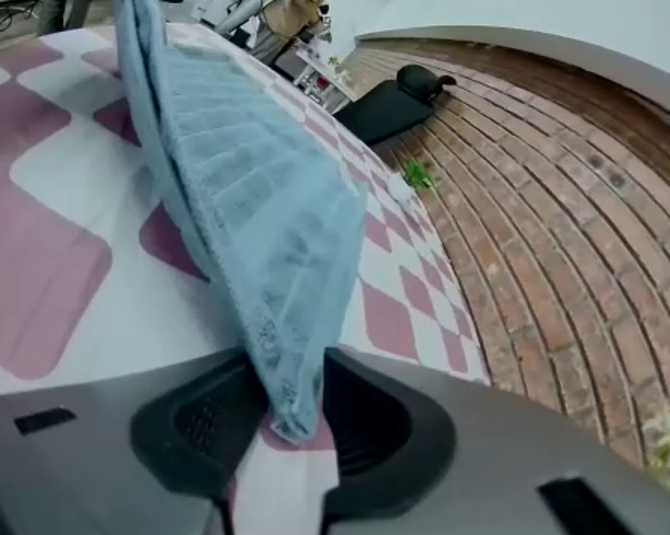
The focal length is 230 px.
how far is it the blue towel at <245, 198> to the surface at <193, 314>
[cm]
Estimated: 8.8 cm.

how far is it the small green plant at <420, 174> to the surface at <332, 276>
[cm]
Estimated: 40.3 cm.

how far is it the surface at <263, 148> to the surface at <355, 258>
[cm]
Estimated: 13.9 cm.

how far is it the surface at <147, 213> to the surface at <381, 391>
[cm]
Estimated: 13.9 cm.

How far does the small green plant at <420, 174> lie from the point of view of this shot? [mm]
Around 461 mm.

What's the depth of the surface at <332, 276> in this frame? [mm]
170 mm from the camera.

